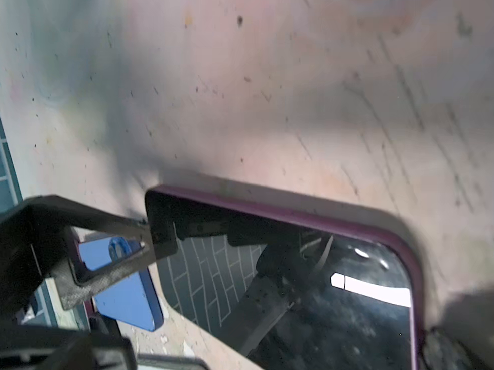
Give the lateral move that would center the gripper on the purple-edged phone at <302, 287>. right by 0.020 metres
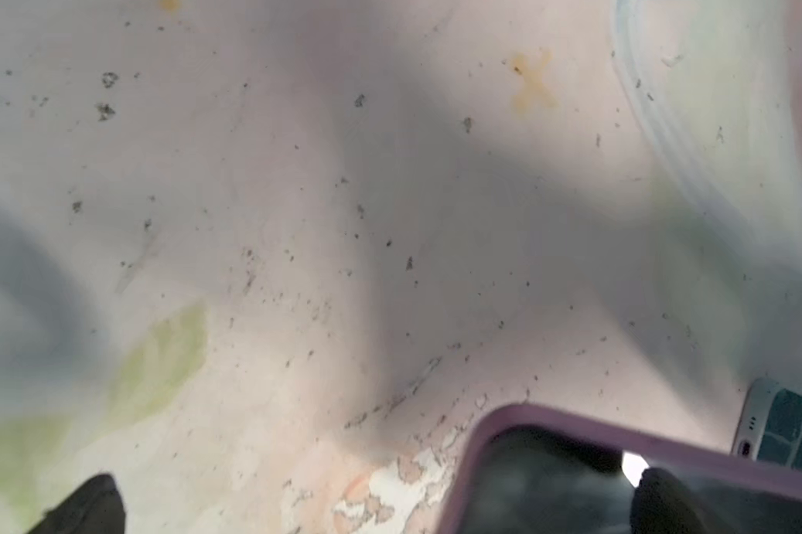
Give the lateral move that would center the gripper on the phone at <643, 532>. right by 0.046 metres
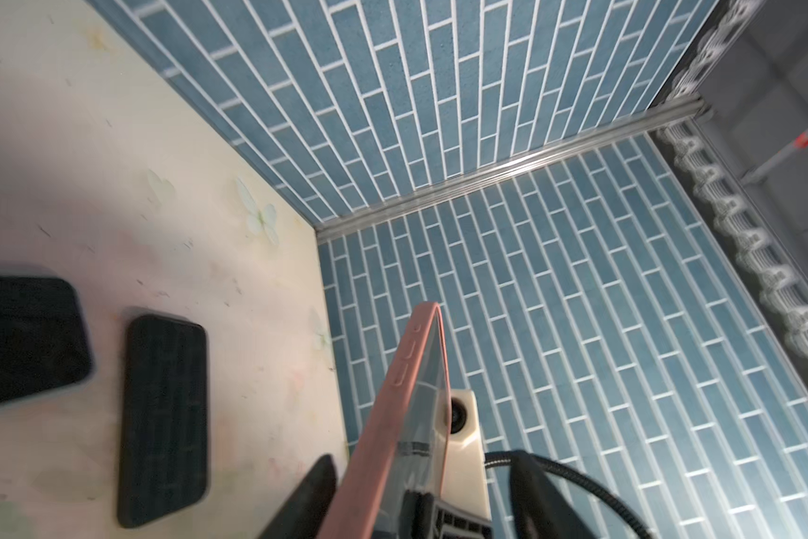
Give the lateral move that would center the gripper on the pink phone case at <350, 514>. left by 0.014 metres
